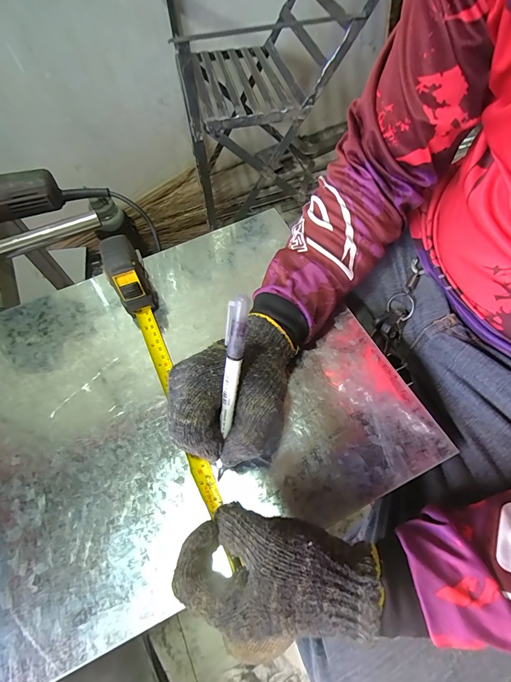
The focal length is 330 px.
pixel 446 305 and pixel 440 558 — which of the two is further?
pixel 446 305

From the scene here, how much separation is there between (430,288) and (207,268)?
257 mm

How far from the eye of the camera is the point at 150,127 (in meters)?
1.117

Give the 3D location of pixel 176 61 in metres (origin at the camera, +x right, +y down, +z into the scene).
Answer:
(-0.224, -0.793, 0.949)

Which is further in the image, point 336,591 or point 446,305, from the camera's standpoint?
point 446,305

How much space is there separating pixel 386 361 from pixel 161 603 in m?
0.281

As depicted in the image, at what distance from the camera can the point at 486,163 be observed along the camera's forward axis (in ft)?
0.924

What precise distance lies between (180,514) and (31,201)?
46.0 cm

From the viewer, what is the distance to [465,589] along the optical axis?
20.3 cm

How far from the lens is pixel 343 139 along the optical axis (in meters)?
0.340

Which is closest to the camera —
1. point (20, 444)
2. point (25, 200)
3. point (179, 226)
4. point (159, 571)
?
point (159, 571)

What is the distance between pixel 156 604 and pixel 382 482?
19.9 centimetres

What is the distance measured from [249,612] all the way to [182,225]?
1125mm

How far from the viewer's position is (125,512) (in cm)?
28.2

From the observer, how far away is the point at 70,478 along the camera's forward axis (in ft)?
0.981

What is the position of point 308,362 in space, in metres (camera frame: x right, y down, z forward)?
(0.055, 0.022, 0.346)

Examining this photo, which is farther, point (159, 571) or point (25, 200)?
point (25, 200)

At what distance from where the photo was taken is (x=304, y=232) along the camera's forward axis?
1.087 ft

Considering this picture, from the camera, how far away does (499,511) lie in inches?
9.19

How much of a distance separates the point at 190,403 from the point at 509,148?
27.6 centimetres

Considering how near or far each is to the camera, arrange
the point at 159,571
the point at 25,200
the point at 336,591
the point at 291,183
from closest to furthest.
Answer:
the point at 336,591 → the point at 159,571 → the point at 25,200 → the point at 291,183

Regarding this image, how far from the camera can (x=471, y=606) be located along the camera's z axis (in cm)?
19.8

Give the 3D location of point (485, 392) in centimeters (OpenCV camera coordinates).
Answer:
(21.9, 4.9, 31.8)
